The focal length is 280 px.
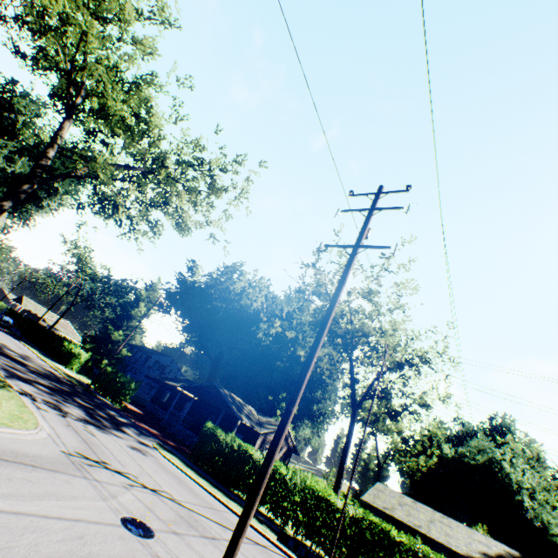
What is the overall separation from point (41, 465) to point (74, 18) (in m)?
22.2

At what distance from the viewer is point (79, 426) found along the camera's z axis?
48.6 feet

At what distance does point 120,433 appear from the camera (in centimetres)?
1812

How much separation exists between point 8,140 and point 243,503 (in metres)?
53.6

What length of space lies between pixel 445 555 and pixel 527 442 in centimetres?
5867

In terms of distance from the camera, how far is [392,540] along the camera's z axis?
14.4 meters

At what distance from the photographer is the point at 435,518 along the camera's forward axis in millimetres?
26734

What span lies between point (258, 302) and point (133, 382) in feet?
114

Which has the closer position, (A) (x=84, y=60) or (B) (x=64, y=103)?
(A) (x=84, y=60)

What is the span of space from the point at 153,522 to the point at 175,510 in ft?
7.41

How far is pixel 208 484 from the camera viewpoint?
17250 millimetres

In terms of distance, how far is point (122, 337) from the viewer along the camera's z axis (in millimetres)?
45125

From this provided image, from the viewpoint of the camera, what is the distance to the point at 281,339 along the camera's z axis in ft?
200

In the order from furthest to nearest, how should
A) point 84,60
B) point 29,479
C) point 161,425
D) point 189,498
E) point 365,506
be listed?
point 365,506, point 161,425, point 84,60, point 189,498, point 29,479

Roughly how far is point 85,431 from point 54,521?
32.2 feet

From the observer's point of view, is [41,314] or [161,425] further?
[41,314]

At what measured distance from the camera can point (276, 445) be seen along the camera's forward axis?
5.63m

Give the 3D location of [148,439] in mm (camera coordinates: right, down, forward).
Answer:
(-9738, 12018, 20844)

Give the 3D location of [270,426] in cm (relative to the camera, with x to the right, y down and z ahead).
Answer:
(-102, 1824, 3444)

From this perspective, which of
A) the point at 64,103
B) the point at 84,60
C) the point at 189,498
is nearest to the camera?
the point at 189,498

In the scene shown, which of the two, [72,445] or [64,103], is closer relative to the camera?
[72,445]

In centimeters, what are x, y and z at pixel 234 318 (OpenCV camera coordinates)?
(-969, 873, 6138)

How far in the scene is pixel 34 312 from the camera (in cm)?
7050
